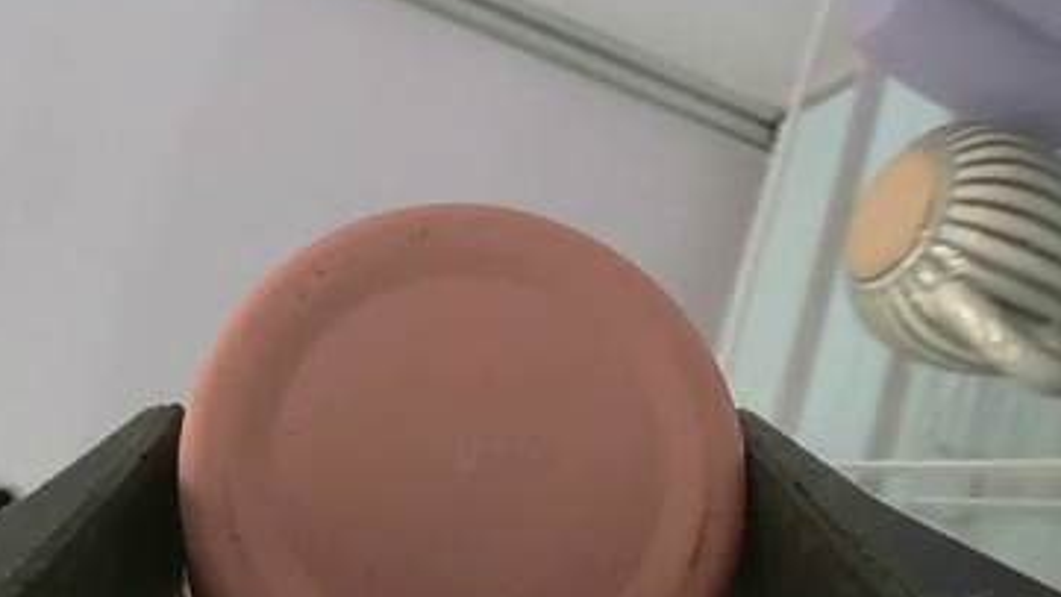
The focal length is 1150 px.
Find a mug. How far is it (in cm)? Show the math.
Pixel: (977, 242)
Edges: (950, 369), (1013, 133)
Apparent span = √((1013 - 950)² + (369 - 133)²) = 244 px
Physical span ≈ 9.6 cm
Distance = focal length · physical span / apparent span = 1150 · 9.6 / 244 = 45.2 cm
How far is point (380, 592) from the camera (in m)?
0.113
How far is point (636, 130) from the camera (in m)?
0.979
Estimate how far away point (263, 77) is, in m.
0.907
